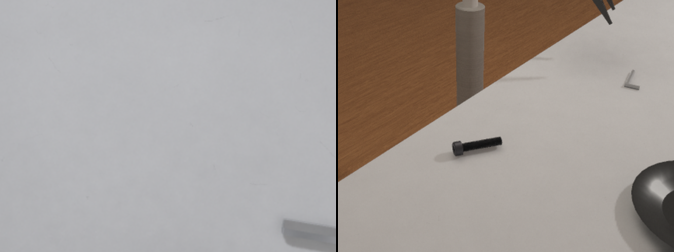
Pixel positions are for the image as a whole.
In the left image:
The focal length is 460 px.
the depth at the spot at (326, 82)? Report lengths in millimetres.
285mm
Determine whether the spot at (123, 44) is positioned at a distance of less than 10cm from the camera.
no
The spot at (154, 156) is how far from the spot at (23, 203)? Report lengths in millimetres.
78mm
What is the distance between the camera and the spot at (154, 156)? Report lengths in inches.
10.6in
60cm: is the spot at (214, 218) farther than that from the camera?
no
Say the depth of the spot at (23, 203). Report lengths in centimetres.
26.1cm
